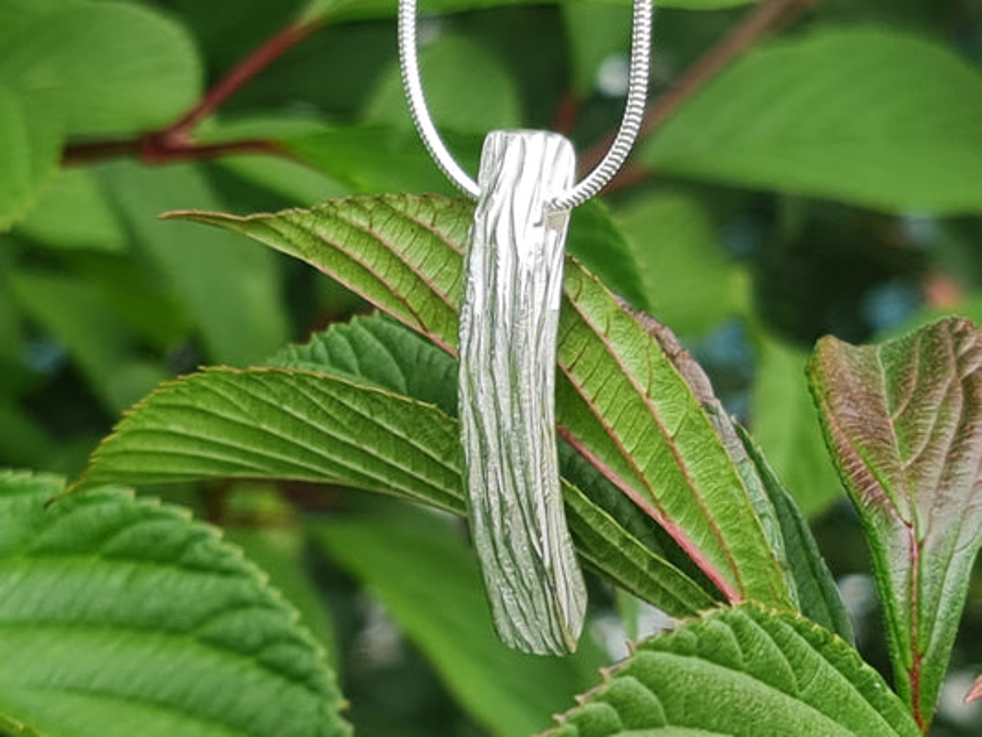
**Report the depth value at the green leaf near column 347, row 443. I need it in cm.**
17.4 cm.

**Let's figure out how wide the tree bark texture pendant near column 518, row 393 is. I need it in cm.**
0.7 cm.

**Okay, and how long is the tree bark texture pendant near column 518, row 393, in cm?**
3.9 cm.

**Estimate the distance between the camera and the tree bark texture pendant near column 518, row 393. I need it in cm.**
16.8 cm.

